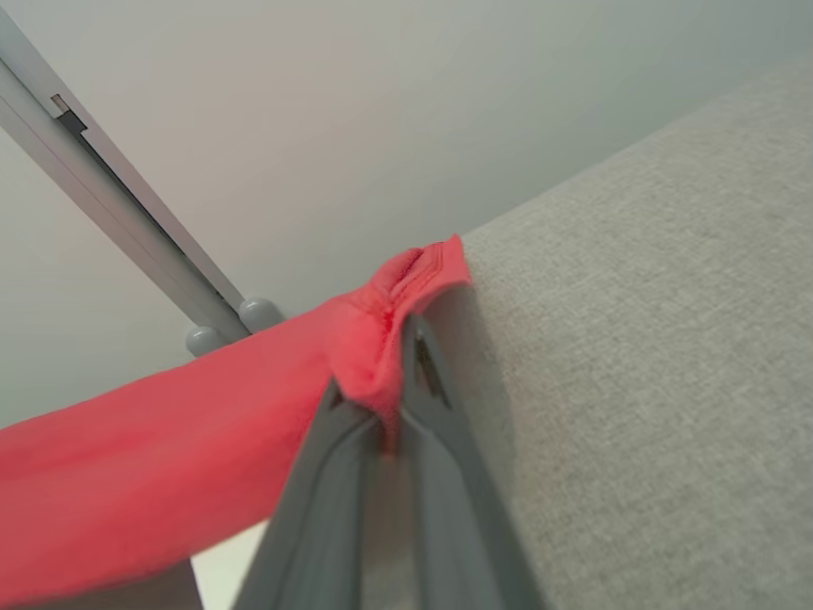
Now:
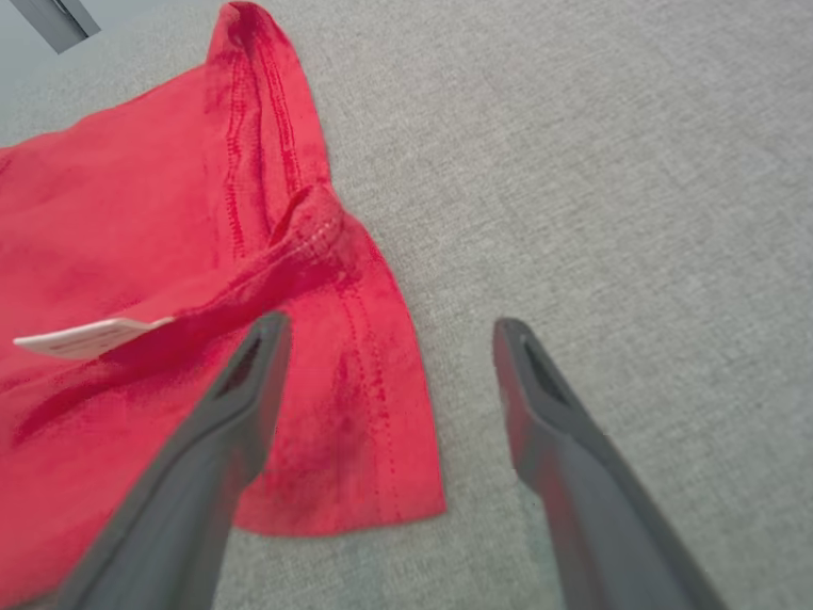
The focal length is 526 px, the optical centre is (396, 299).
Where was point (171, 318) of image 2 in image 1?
moved
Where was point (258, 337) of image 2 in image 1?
moved
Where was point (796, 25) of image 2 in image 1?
out of view
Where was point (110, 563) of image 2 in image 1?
on the gripper
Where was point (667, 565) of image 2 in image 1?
on the gripper
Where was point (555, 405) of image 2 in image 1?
on the gripper
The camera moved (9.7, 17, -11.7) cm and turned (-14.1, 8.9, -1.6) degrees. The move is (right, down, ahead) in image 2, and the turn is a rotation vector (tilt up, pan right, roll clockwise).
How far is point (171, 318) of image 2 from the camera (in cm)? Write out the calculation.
In image 1: it moved, so can't triangulate
Estimated depth ~ 16.2 cm
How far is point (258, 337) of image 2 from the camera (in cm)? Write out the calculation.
In image 1: it moved, so can't triangulate
Estimated depth ~ 9.9 cm
